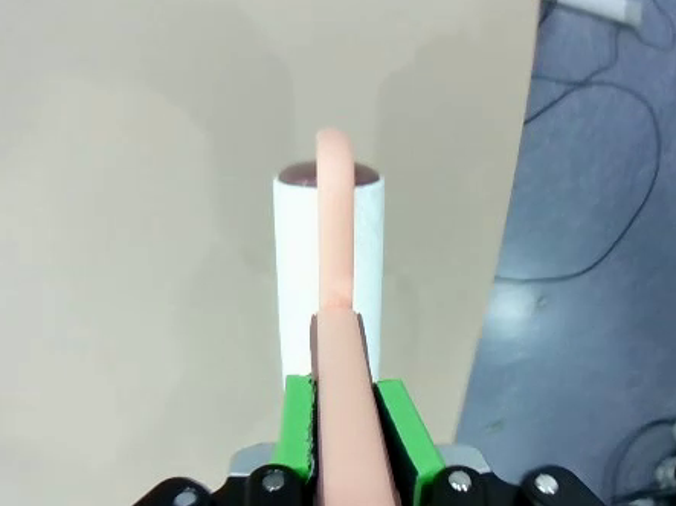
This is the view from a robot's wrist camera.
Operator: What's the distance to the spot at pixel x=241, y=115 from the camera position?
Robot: About 34 cm.
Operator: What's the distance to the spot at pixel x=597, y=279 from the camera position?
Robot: About 129 cm.
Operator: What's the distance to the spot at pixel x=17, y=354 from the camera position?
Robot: About 38 cm.
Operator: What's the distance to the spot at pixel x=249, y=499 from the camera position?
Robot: About 10 cm.
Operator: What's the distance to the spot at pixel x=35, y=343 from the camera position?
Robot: About 38 cm.
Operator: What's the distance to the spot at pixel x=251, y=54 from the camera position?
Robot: About 33 cm.
